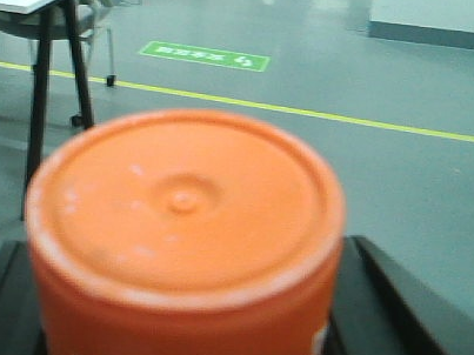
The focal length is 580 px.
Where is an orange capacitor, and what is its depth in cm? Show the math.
Position in the image: (184, 220)
Edge pixels: (32, 264), (338, 264)
Apparent size = 338 - 32 = 306 px
Actual size ≈ 4.0 cm
Depth = focal length · actual size / apparent size = 580 · 4.0 / 306 = 7.6 cm
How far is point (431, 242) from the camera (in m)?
1.793
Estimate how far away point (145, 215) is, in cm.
7.8
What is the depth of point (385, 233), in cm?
182.5
